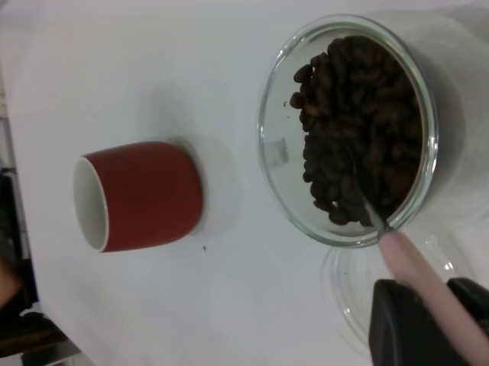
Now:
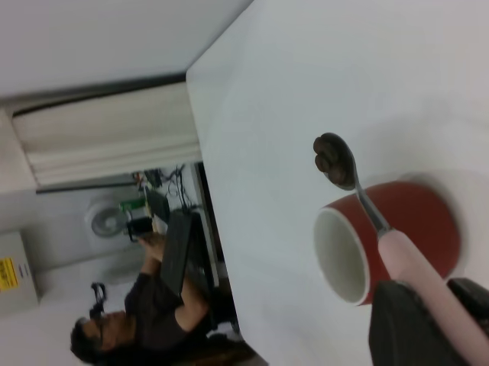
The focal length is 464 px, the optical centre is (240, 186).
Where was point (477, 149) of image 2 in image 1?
[216, 117]
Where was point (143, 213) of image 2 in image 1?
out of view
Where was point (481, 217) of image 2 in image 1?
[217, 178]
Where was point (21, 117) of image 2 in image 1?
out of view
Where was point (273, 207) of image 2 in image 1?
[71, 169]
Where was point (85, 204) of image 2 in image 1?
out of view
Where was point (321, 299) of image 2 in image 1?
[105, 261]
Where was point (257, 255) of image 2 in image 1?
[55, 219]
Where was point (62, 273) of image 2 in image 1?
out of view
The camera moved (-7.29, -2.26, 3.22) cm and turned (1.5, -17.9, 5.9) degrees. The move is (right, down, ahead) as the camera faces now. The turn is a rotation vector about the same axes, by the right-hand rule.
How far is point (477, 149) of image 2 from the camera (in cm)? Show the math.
Match in image 1: (216, 117)
Lens distortion: small
Corrected for the turn = (216, 117) rotated by (-1.5, 17.9, -5.9) degrees = (357, 123)
Parallax in x = 357 - 477 = -120 px
Pixels from centre = 357 - 240 = 117 px
Depth = (focal length × move right - pixels from centre × move ahead) / parallax = (464 × (-7.29) - 117 × 3.22) / (-120) = (-3382.56 - 376.74) / (-120) = -3759.3 / (-120) = 31.3 cm
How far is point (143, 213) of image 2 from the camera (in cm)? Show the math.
Match in image 1: out of view, so can't triangulate
Depth ≈ 251.8 cm
